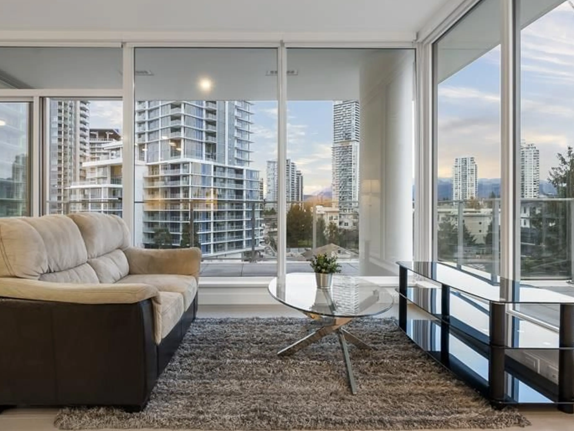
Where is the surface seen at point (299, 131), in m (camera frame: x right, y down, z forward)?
(0.12, -0.92, 4.21)

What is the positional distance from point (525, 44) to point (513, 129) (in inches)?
21.9

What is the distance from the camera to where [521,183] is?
2725 millimetres

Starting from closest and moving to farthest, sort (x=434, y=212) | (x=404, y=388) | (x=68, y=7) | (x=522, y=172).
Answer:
(x=404, y=388) < (x=522, y=172) < (x=68, y=7) < (x=434, y=212)

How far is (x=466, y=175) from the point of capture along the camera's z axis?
3450 millimetres

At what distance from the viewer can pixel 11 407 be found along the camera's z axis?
1797 mm

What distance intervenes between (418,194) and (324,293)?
2.17m

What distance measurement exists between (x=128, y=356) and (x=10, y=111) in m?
3.64

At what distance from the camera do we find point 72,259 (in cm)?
226

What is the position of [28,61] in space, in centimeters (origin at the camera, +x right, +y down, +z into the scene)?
(-276, -164, 388)

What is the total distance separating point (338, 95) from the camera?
4.31m

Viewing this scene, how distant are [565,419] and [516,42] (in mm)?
2338

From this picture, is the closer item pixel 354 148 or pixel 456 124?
pixel 456 124

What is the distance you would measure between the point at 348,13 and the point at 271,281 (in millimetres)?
2563

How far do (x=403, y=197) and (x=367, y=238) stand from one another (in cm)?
60

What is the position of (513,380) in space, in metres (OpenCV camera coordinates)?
(1.24, 0.91, 2.21)

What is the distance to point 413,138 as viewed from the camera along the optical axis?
4.27m

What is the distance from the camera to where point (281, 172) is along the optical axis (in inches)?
163

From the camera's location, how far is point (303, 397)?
1.96 meters

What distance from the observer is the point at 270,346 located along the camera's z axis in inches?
105

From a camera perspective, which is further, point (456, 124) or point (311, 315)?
point (456, 124)

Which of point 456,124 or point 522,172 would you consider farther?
point 456,124

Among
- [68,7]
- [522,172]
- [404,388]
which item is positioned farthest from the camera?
[68,7]
